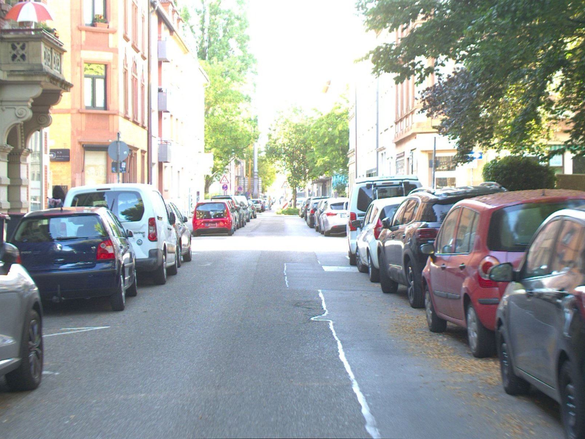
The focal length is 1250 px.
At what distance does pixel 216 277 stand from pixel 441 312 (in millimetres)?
9170

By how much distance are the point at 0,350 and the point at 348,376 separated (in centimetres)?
337

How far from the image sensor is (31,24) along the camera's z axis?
31072mm

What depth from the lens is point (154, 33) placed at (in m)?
58.6

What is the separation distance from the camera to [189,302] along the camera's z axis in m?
18.2

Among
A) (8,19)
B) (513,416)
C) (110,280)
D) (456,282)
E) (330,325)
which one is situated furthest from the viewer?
(8,19)

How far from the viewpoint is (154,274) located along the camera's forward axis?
2225cm

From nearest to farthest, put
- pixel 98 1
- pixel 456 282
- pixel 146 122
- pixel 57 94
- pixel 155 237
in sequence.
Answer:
pixel 456 282, pixel 155 237, pixel 57 94, pixel 98 1, pixel 146 122

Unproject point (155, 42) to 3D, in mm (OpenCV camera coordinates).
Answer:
(-6569, -8420, 59886)

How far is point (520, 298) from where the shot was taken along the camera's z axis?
9606 millimetres

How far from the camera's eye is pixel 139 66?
52.9 m

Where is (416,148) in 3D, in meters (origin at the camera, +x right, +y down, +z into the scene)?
(5.43, -3.08, 54.87)

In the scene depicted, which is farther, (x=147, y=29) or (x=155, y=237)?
(x=147, y=29)

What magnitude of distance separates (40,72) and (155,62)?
102ft

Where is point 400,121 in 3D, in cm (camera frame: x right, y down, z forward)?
(541, -487, 6274)

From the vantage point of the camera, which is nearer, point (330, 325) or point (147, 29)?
point (330, 325)

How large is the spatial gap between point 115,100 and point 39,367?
4084 centimetres

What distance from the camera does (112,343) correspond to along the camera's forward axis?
13.4 m

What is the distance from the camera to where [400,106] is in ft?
212

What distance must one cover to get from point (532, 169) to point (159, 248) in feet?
44.0

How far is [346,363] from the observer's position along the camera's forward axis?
1163 centimetres

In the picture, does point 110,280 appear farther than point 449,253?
Yes

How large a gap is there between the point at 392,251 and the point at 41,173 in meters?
14.3
